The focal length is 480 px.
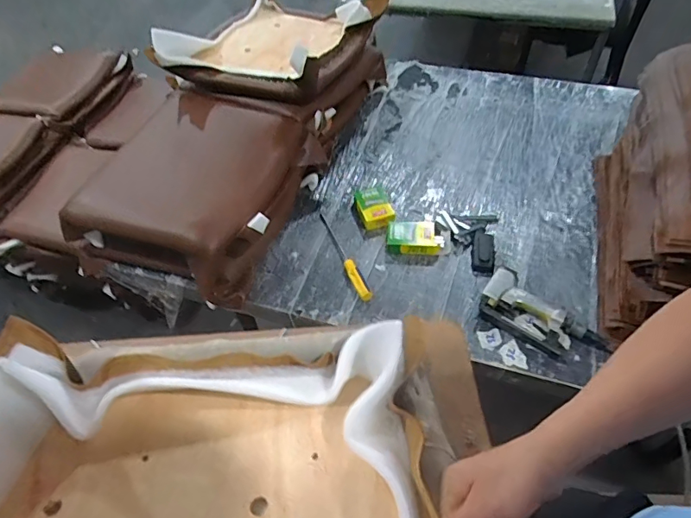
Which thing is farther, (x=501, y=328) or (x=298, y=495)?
(x=501, y=328)

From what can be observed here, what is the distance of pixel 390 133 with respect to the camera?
56.82 inches

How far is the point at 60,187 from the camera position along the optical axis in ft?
5.71

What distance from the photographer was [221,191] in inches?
44.71

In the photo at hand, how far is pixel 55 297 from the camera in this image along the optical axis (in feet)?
6.63

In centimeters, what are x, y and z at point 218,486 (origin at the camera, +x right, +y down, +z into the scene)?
(-13.6, 24.4, 51.5)

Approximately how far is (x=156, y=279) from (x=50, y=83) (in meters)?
1.49

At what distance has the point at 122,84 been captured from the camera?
213.9 cm

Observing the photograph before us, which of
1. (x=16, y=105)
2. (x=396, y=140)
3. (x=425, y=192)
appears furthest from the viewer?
(x=16, y=105)

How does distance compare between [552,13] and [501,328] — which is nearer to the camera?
[501,328]

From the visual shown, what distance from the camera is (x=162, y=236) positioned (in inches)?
39.74

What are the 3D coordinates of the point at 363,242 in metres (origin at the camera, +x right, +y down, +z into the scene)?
(0.043, -0.041, 1.162)

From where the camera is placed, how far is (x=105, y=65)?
2.09m

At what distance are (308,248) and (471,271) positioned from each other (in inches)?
15.28

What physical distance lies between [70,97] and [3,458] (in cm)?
180.8

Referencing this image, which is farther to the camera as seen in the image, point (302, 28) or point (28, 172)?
point (28, 172)

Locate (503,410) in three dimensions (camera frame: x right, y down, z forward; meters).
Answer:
(0.320, 0.306, 0.970)

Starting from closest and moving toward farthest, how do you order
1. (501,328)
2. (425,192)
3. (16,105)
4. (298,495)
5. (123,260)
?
(298,495), (501,328), (123,260), (425,192), (16,105)

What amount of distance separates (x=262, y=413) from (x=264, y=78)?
941 millimetres

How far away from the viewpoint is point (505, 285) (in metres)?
1.04

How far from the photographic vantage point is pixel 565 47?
239.8 centimetres

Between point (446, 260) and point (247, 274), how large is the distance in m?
0.47

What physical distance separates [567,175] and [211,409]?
43.57 inches
